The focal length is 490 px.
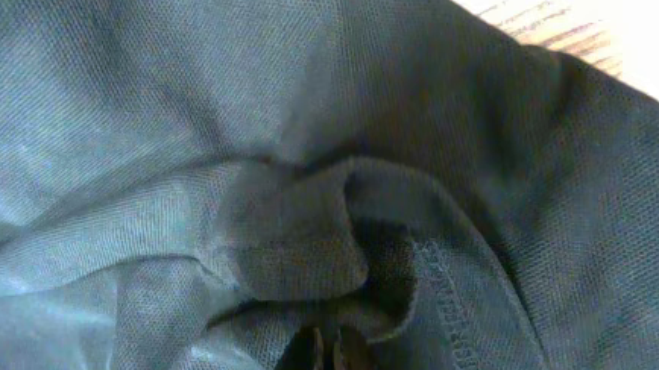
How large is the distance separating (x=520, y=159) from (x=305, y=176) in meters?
0.048

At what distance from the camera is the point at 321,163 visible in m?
0.116

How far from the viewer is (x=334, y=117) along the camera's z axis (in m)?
0.114

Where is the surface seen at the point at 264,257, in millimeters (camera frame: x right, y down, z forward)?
(-14, 16, 109)

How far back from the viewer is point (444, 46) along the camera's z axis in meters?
0.110

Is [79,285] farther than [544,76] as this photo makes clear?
Yes

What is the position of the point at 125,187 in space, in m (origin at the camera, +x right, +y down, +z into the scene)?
(-0.052, 0.001, 0.125)

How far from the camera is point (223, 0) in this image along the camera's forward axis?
0.374 feet

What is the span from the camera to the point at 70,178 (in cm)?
12.6

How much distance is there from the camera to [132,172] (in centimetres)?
12.4

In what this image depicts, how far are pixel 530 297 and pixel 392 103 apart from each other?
53 millimetres

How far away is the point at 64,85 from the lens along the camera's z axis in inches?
4.36

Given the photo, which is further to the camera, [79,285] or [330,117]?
[79,285]

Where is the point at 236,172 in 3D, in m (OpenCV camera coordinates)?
(-0.022, -0.003, 0.119)

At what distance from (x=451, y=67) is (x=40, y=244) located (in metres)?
0.114

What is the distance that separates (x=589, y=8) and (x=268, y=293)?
98 millimetres

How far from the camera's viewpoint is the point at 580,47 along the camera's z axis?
11.5 centimetres

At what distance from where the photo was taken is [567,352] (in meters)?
0.112

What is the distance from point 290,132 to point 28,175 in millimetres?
70

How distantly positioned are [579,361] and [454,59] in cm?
7.4
